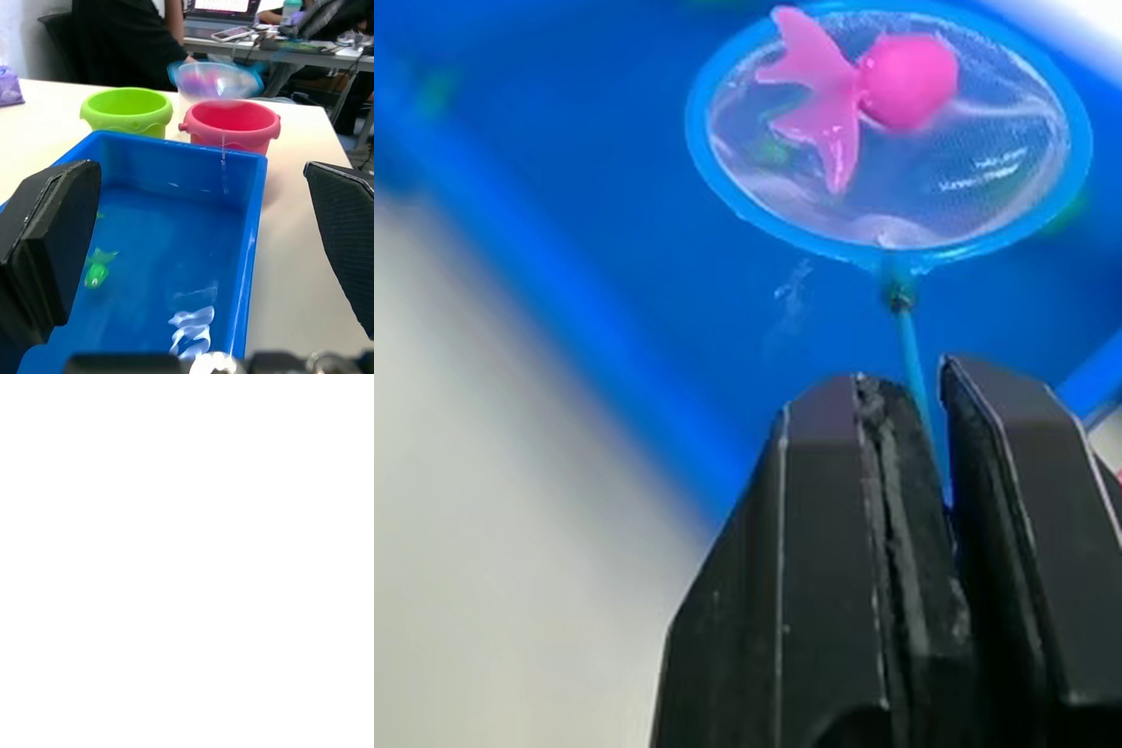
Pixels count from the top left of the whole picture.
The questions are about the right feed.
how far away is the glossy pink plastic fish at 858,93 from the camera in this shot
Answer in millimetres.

186 millimetres

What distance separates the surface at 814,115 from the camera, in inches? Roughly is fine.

7 inches

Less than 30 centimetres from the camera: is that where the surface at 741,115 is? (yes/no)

yes

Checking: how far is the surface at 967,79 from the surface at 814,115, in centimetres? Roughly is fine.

3 centimetres

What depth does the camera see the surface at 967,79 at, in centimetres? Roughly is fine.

19 centimetres

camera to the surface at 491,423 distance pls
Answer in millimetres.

293 millimetres

